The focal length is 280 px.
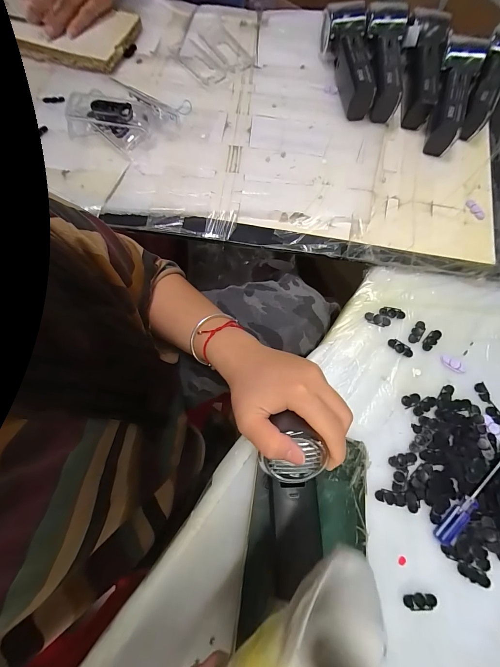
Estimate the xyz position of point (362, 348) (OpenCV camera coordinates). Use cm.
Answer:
(13.0, 1.8, 32.4)

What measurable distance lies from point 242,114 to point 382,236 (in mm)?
258

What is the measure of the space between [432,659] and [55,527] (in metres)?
0.34

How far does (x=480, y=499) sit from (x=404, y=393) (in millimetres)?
117

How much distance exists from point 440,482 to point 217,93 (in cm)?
56.4

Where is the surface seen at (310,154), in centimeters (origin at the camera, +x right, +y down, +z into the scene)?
(8.2, -24.2, 37.8)

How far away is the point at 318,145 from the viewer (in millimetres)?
384

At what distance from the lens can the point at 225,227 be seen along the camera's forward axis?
0.36 meters

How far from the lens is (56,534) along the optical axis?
20.9 cm

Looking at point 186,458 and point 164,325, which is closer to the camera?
point 164,325

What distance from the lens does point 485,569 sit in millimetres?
267

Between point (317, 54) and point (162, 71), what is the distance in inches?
9.14

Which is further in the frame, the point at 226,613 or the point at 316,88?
the point at 316,88

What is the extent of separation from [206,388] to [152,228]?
9.07 inches

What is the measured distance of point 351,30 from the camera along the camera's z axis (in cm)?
39.4

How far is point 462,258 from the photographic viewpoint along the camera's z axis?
0.35m

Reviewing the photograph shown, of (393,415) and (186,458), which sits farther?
(186,458)

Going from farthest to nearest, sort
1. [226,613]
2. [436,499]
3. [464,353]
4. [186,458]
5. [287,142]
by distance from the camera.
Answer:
[186,458] → [287,142] → [464,353] → [436,499] → [226,613]

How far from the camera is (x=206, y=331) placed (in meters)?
0.29

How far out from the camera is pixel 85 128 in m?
0.39

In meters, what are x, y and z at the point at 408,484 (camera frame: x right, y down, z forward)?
(0.162, 0.154, 0.286)

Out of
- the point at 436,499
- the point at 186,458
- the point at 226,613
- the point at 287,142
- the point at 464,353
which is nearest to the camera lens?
the point at 226,613

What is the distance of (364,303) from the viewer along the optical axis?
1.122 feet
